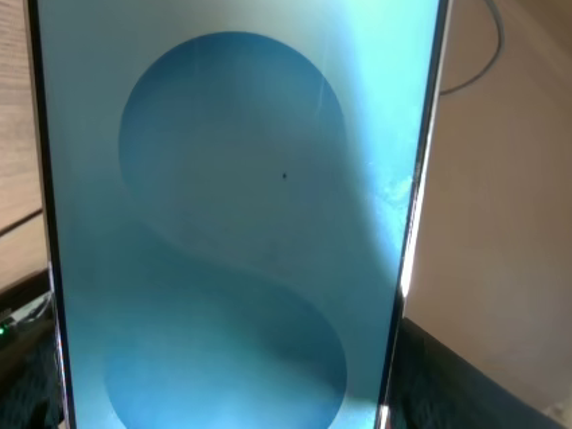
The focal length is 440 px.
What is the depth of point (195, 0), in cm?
7.1
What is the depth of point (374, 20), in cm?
7.2
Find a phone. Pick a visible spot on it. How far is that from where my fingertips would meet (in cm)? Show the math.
Where the fingertips would meet: pixel (221, 343), depth ≈ 9.5 cm
Phone: pixel (234, 59), depth ≈ 7.4 cm
Forward = object depth - fingertip depth = 7.4 - 9.5 = -2.1 cm
Right of the fingertips ≈ 0.2 cm
Down from the fingertips ≈ -5.5 cm
Straight-line distance = √(forward² + right² + down²) = √((-2.1)² + 0.2² + (-5.5)²) = 5.9 cm
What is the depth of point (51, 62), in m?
0.07
